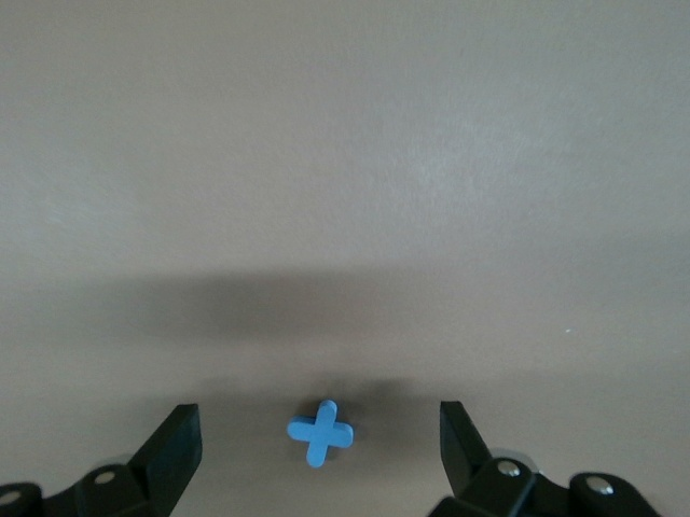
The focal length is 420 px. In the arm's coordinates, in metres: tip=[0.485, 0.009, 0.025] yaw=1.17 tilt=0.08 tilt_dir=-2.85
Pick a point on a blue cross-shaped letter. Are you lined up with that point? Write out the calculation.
Blue cross-shaped letter: pixel (325, 433)
Going straight down, the gripper lands at: (327, 384)
Gap right in the picture ≈ 0.000 m
Gap up in the picture ≈ -0.020 m
Picture right, in the arm's axes = (cos(yaw), sin(yaw)) = (cos(1.17), sin(1.17)) = (0.390, 0.921)
Picture up, in the arm's axes = (-sin(yaw), cos(yaw)) = (-0.921, 0.390)
Move = gap right × picture right + gap up × picture up = 0.000 × (0.390, 0.921) + (-0.020) × (-0.921, 0.390) = (0.018, -0.008) m
New position = tip + move = (0.485, 0.009) + (0.018, -0.008) = (0.503, 0.001) m
Distance to move = √(0.018² + (-0.008)²) = 0.01970 m
Lined up (within 0.02 m)? 0.01970 < 0.02, so yes
